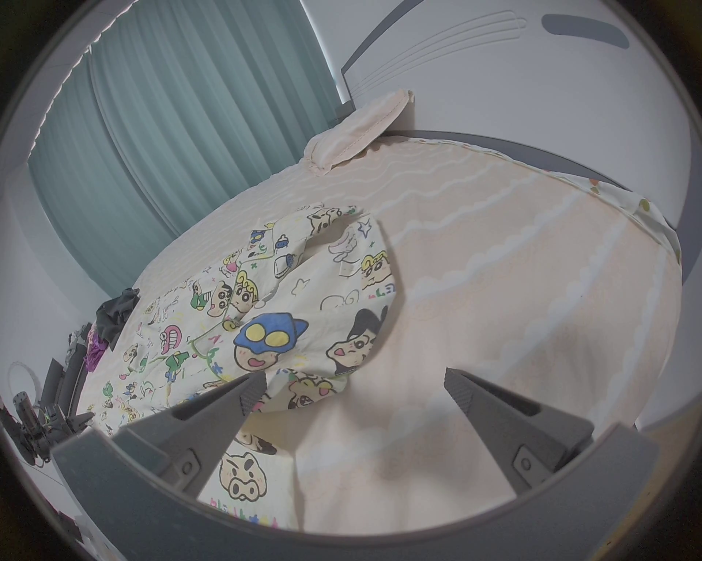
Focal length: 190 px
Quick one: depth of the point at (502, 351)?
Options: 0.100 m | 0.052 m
0.100 m
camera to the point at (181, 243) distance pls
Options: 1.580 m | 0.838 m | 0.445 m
0.838 m
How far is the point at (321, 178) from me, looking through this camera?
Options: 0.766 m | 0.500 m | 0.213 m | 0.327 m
0.500 m
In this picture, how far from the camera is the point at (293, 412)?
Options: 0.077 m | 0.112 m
0.112 m
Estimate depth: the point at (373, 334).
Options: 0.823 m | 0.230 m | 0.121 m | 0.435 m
0.121 m
